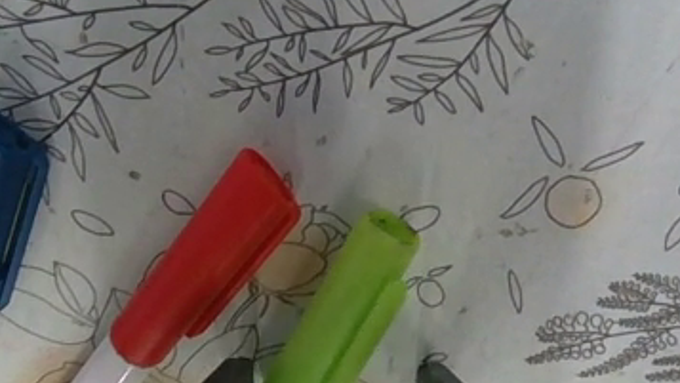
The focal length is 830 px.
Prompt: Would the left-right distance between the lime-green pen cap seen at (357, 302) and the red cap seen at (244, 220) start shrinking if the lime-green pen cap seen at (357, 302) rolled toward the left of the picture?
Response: yes

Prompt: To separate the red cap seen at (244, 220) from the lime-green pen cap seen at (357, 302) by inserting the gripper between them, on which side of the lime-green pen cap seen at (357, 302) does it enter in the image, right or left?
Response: left

